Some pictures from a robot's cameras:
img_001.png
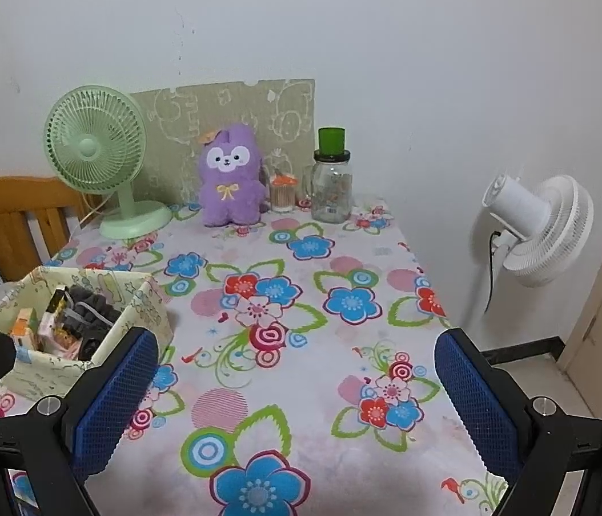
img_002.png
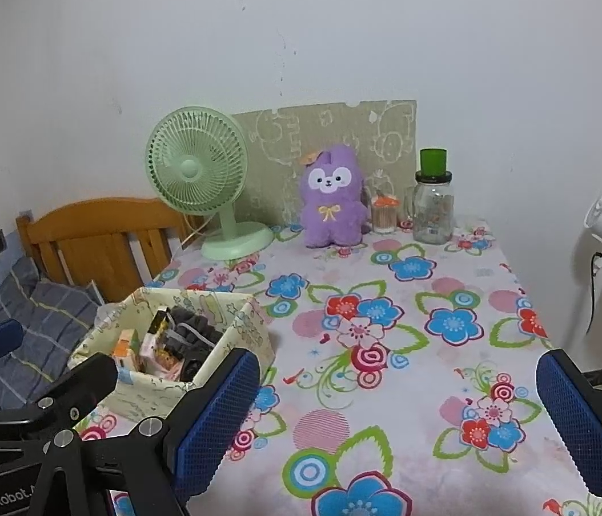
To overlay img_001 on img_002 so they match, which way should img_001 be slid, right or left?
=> right
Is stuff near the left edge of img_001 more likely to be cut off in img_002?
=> no
